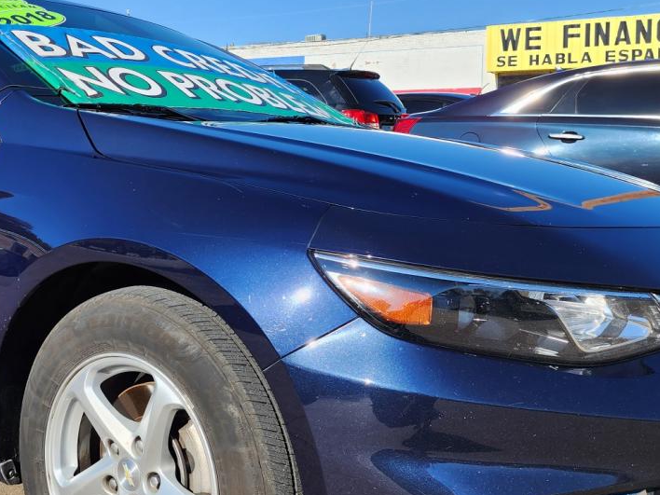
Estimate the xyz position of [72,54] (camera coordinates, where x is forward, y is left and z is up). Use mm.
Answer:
(2465, 723, 543)

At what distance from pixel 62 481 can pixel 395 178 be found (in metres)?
0.96

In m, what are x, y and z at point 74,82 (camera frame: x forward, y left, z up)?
(2.29, 0.67, 0.43)

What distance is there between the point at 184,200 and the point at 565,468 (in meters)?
0.83

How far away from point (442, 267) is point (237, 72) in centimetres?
165

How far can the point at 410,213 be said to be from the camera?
1714 millimetres

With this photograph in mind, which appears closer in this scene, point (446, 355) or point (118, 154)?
point (446, 355)

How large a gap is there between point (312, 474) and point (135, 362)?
1.41 feet

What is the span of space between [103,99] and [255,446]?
1.06 meters

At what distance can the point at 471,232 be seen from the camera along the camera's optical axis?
5.55 ft

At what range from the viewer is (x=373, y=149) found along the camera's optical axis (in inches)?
85.2

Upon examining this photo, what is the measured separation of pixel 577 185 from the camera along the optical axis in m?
2.19

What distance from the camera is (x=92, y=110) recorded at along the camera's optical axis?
217 centimetres

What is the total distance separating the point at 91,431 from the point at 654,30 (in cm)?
3163

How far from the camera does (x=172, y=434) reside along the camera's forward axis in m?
1.84

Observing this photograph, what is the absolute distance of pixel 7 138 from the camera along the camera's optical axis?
6.82 feet

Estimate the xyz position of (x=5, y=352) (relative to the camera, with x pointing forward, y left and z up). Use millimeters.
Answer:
(1989, 730, -239)

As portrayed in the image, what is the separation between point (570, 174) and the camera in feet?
7.68

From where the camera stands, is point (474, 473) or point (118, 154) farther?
point (118, 154)

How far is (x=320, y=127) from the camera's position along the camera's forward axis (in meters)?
2.57
